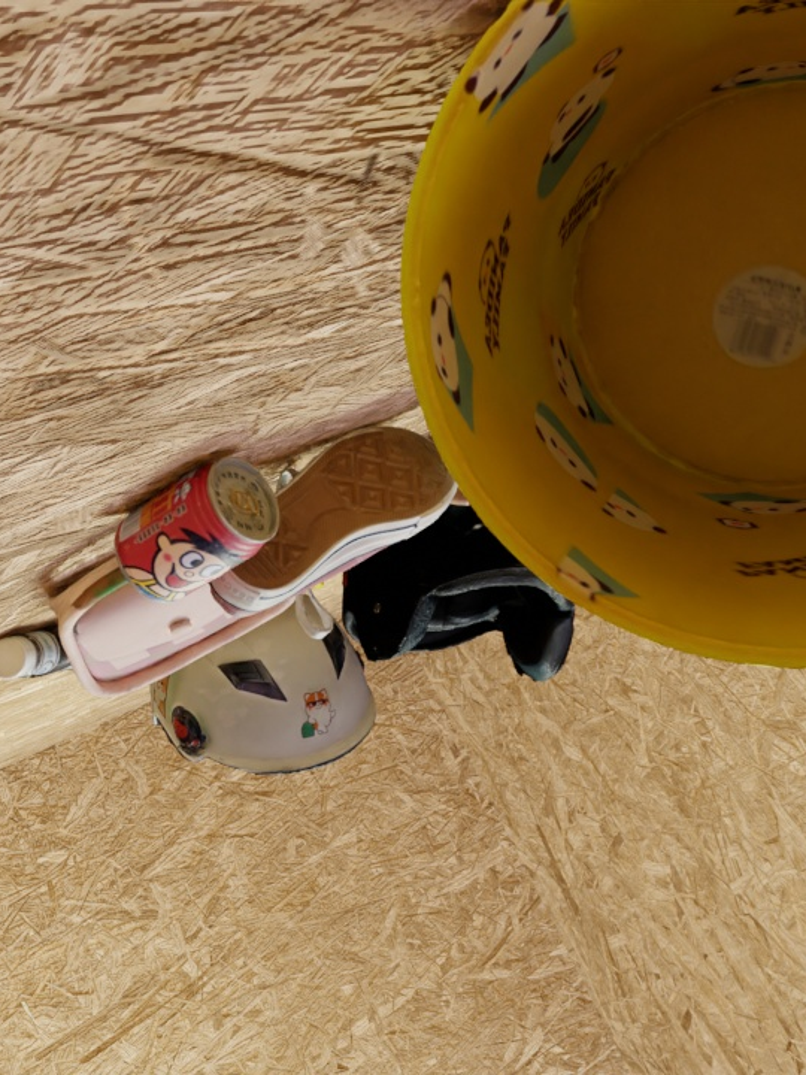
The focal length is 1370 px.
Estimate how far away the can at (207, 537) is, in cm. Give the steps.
Opposite edges: (124, 576), (270, 483)
Real size ~ 11.1 cm
Size in pixels = sqrt((270 - 124)**2 + (576 - 483)**2) = 173 px
Distance = focal length * real size / size in pixels = 1370 * 11.1 / 173 = 87.9 cm
